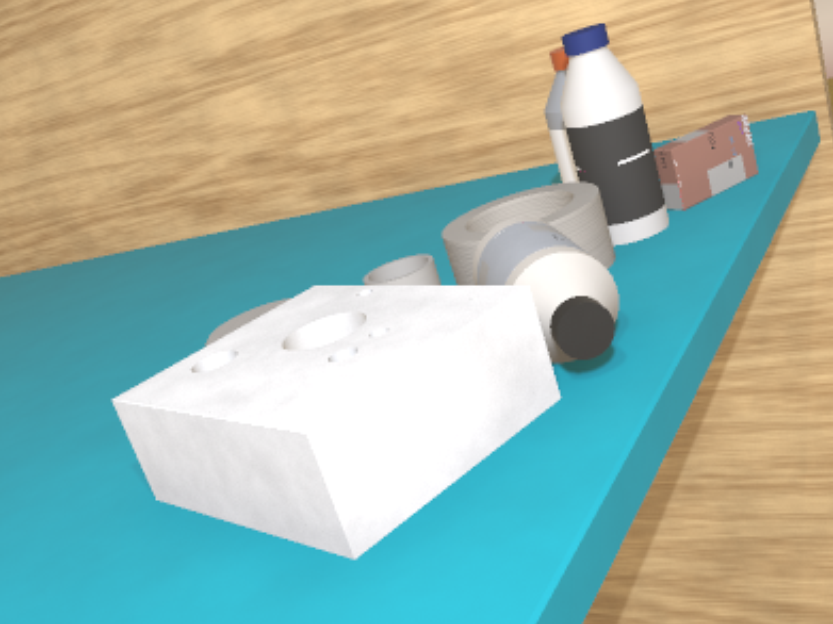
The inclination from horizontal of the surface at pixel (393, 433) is 90 degrees.
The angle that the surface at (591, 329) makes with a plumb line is 0 degrees.
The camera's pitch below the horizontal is 17 degrees.
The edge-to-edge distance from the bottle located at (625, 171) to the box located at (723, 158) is 1.4 centimeters.
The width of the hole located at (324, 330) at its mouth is 4.7 centimeters.
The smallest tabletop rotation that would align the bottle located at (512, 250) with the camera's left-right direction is 82 degrees.
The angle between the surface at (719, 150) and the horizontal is 90 degrees.
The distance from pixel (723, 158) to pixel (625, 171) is 10.2 centimeters.
